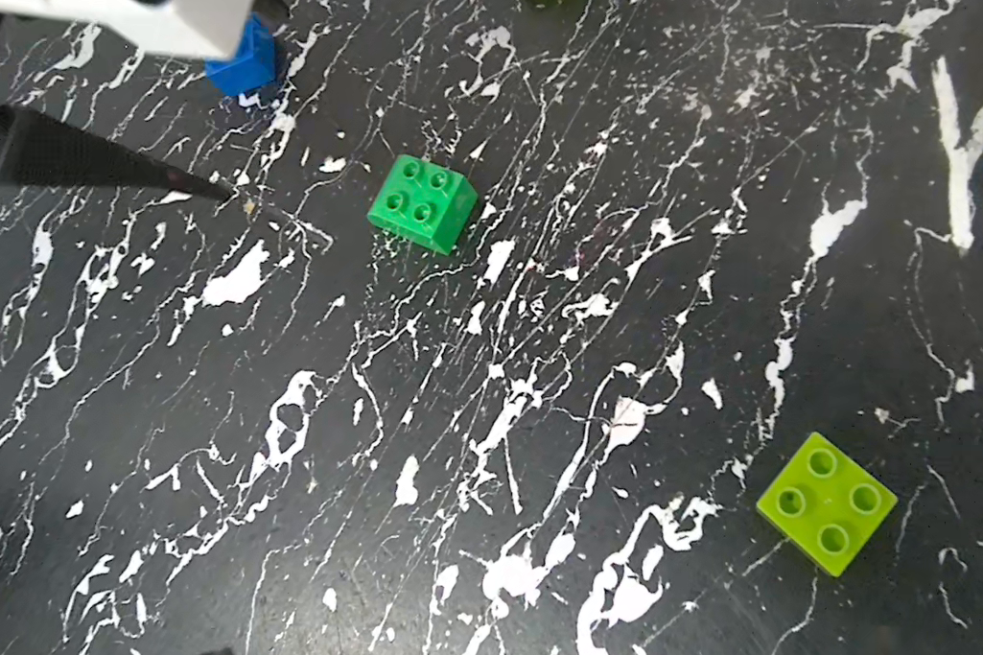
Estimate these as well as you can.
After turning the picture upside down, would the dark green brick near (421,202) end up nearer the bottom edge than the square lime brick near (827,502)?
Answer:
yes
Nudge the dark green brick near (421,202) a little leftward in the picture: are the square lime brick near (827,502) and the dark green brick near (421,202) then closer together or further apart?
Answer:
further apart
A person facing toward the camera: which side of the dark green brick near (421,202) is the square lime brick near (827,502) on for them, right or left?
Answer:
left
